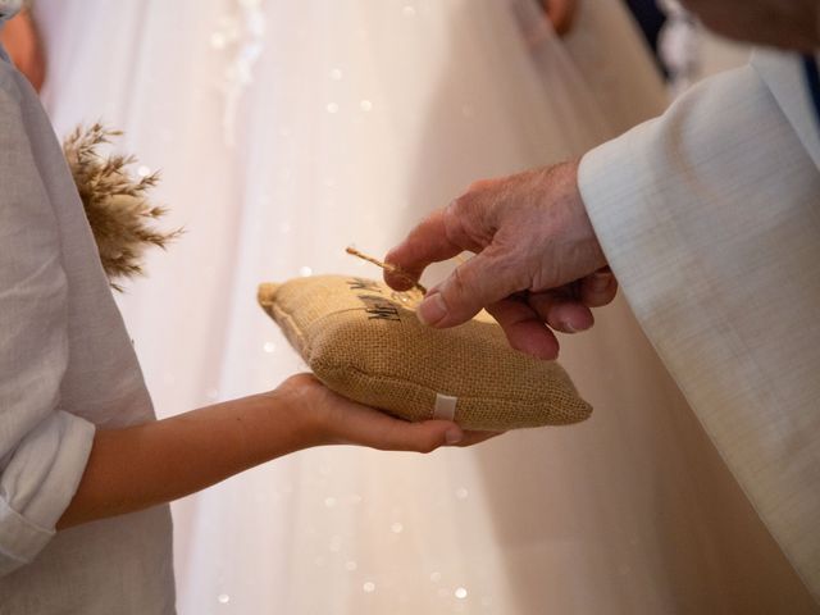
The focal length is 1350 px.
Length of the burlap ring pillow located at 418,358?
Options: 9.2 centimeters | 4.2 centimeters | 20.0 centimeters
20.0 centimeters
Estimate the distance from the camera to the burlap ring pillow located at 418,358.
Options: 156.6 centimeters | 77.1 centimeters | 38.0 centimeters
77.1 centimeters
